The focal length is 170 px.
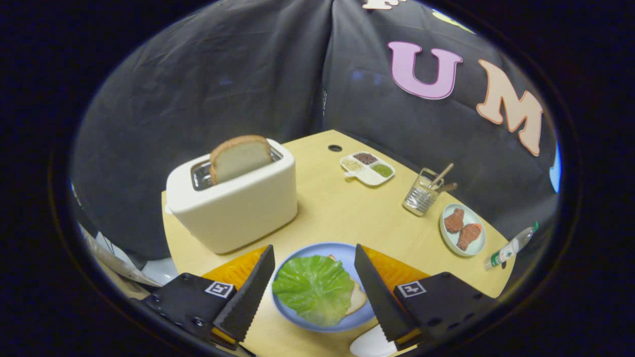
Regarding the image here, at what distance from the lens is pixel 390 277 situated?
0.262 feet

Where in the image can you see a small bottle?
(510, 246)

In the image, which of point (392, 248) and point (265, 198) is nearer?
point (265, 198)

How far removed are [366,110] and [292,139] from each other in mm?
406

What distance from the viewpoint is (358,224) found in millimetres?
360

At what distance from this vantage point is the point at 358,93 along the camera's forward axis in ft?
2.079

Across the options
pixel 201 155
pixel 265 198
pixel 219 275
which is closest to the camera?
pixel 219 275

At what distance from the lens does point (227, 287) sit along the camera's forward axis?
0.059 meters

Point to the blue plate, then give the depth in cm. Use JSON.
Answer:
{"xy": [306, 251], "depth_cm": 27.3}

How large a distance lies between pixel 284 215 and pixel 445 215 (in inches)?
17.39

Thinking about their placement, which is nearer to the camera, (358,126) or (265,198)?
(265,198)

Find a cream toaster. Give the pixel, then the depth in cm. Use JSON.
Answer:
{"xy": [233, 206], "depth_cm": 21.1}

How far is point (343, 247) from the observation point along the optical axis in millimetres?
282

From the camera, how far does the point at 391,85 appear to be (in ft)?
1.685

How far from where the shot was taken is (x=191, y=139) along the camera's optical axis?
54.2cm

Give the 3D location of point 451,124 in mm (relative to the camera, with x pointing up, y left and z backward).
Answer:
(229, -473, -422)

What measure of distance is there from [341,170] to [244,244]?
1.203ft

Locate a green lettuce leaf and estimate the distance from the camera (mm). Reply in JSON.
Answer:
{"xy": [313, 288], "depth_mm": 212}

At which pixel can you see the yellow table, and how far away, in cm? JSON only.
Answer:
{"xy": [342, 213], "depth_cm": 38.4}

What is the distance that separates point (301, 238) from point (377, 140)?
1.936 ft

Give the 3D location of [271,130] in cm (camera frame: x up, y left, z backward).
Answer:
(26.6, 22.0, -74.7)

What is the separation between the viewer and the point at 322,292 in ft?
0.680

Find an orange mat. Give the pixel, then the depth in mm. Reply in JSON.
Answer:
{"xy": [393, 270], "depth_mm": 87}
